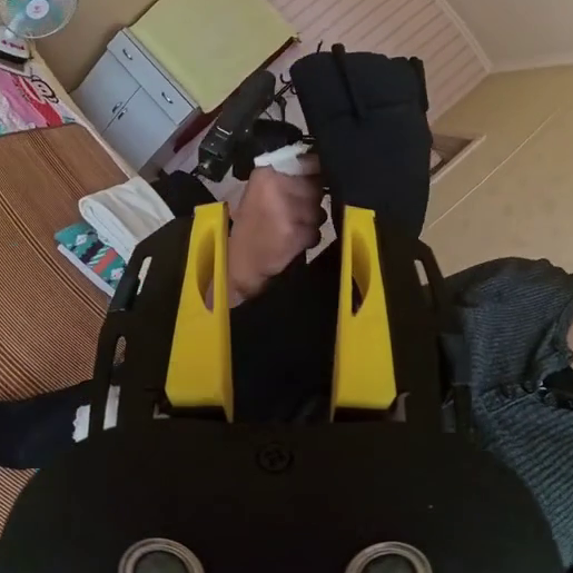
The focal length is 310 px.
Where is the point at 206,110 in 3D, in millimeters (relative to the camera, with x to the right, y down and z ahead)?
(-605, -1261, 2002)

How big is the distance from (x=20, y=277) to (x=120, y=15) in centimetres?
210.1

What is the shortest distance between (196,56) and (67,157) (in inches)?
57.36

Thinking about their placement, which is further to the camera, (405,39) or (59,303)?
(405,39)

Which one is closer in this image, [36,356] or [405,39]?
[36,356]

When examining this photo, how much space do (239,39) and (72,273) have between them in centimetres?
203.7

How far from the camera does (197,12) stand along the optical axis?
1.68 m

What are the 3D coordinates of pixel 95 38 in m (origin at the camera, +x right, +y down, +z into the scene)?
(-1.438, -1.693, 1.521)

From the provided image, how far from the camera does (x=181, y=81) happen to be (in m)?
1.91

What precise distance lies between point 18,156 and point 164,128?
4.538 ft

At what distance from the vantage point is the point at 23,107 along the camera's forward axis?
0.89 m

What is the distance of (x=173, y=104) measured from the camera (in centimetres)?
190.7

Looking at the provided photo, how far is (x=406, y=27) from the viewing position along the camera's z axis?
6.622 feet

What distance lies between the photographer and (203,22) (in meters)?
1.73

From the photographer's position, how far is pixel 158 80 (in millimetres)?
1819

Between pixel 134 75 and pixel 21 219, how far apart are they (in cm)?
171.4

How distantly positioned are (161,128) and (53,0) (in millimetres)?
1254

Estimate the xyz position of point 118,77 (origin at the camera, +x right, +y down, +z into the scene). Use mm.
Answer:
(-1301, -1493, 1790)

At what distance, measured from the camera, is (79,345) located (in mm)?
785

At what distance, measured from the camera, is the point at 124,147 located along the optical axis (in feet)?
6.66
